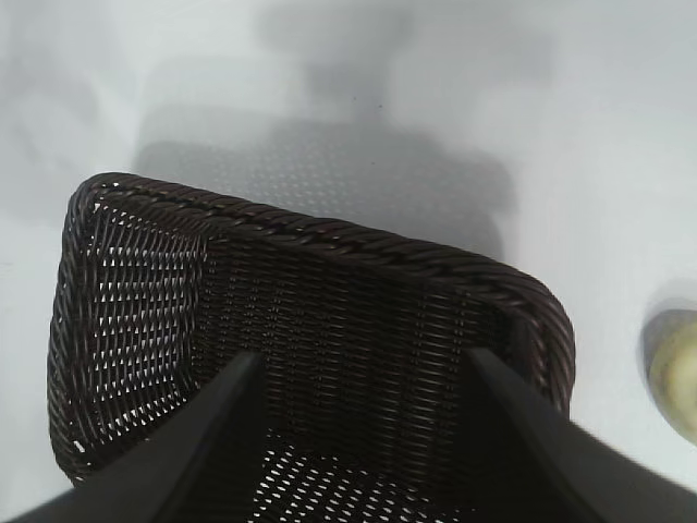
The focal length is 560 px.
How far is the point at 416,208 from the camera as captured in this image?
1.115 feet

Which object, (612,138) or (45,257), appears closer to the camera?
(612,138)

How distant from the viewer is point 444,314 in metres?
0.327

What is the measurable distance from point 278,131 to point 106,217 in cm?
12.3

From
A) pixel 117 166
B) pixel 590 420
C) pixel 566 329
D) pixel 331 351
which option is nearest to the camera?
pixel 566 329

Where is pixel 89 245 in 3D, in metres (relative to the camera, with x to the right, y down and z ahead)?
(-0.157, -0.002, 0.336)

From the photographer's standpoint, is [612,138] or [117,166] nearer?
[612,138]

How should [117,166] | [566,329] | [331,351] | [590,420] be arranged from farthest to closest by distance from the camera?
[117,166]
[331,351]
[590,420]
[566,329]

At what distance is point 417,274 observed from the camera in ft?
0.769

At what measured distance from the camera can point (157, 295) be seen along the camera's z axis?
14.92 inches

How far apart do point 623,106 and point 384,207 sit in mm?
142

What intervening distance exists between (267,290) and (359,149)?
112 mm

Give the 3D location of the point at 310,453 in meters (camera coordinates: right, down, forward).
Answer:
(-0.026, 0.130, 0.357)

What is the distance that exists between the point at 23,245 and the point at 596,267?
1.456ft

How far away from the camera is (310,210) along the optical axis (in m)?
0.369

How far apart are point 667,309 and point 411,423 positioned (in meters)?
0.152

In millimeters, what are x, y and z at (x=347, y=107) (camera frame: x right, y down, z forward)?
(-3, -92, 362)

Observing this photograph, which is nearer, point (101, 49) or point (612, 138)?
point (612, 138)

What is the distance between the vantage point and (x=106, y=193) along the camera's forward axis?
31.9cm

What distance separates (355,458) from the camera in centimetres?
34.6

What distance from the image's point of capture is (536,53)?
0.316m

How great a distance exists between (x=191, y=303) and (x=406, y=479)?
7.41 inches

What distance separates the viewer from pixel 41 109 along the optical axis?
0.476m
